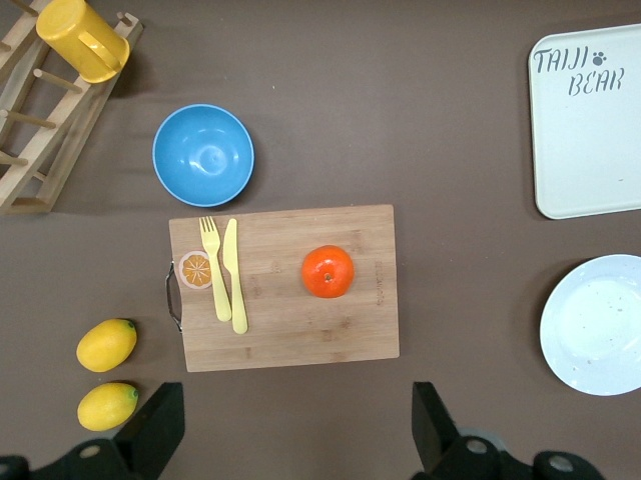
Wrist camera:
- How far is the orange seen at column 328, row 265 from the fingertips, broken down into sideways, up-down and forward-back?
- right: 1.5 cm, up: 0.2 cm and forward: 35.9 cm
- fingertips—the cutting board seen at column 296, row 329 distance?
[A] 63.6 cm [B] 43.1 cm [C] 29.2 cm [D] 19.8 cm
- [B] 43.1 cm
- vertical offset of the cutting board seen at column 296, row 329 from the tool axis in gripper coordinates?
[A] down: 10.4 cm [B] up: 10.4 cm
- [A] down: 10.4 cm
